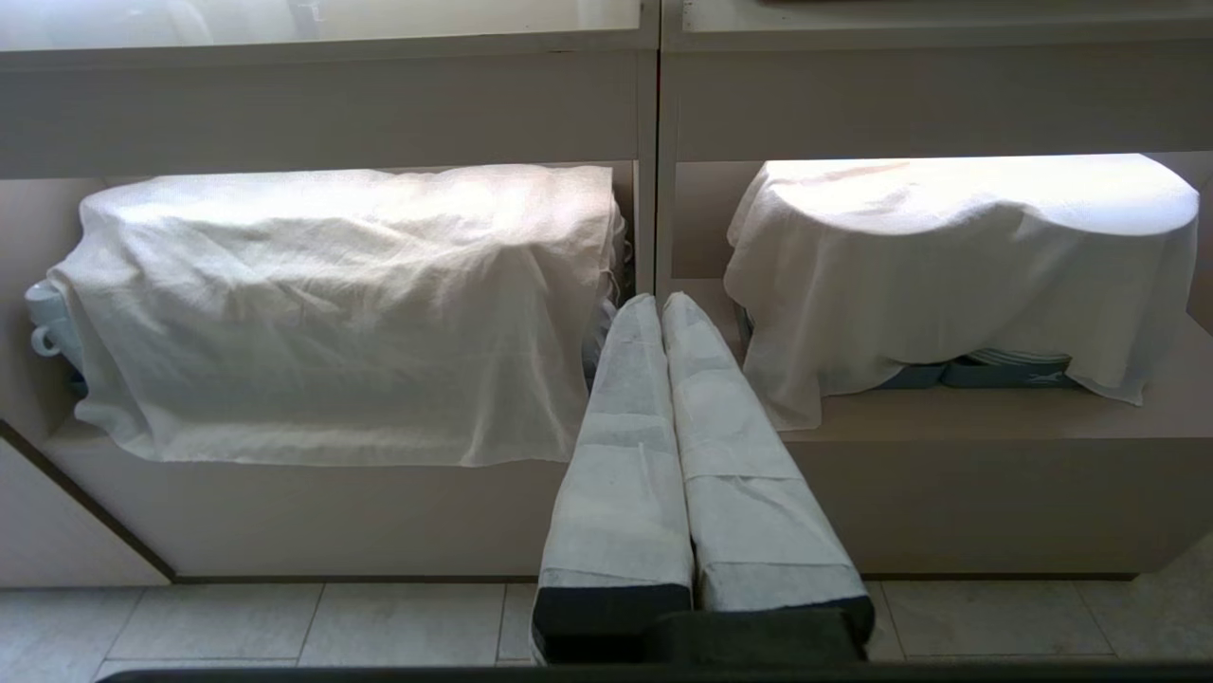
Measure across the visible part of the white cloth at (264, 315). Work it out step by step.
Actual size: about 68.8 cm
Opposite edges: (71, 315), (590, 315)
Apparent size = 590 - 71 = 519 px
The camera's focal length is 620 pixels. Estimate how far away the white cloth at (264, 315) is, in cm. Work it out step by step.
Distance from the camera = focal length * actual size / apparent size = 620 * 68.8 / 519 = 82.2 cm
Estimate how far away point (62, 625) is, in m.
1.099
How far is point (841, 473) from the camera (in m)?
0.868
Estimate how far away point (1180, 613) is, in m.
1.055
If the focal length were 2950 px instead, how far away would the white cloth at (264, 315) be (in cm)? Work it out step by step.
Distance from the camera = focal length * actual size / apparent size = 2950 * 68.8 / 519 = 391.1 cm
